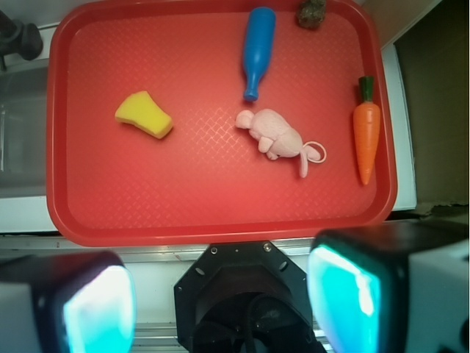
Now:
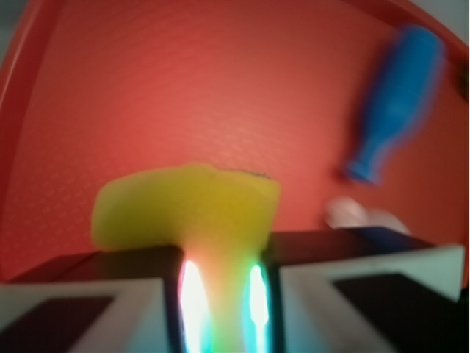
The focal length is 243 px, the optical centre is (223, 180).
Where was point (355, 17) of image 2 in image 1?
[224, 18]
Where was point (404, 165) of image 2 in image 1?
[282, 86]
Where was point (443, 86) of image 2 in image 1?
[294, 32]
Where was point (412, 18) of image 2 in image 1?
[257, 2]
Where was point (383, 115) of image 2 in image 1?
[251, 63]
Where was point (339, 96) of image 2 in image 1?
[228, 63]
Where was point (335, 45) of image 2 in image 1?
[217, 38]
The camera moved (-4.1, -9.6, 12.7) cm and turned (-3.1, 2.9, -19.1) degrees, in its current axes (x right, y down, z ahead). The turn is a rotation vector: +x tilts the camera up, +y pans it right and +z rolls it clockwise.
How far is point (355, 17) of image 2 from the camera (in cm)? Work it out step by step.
Same point in image 1: (224, 18)
Lens distortion: too large to triangulate
Depth ≈ 17.1 cm
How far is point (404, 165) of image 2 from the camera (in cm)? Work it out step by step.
Same point in image 1: (282, 86)
Lens distortion: too large to triangulate
Depth ≈ 17.8 cm
